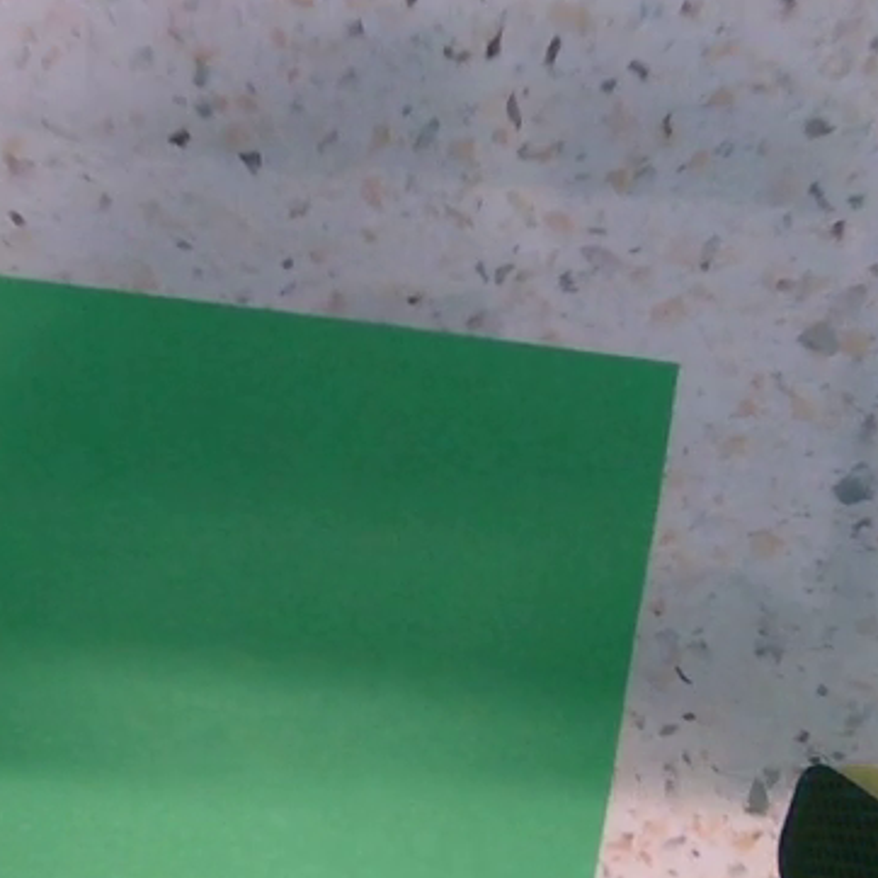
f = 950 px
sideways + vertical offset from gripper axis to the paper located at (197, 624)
Left by 0.014 m, then up by 0.006 m
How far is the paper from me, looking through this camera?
0.111 m
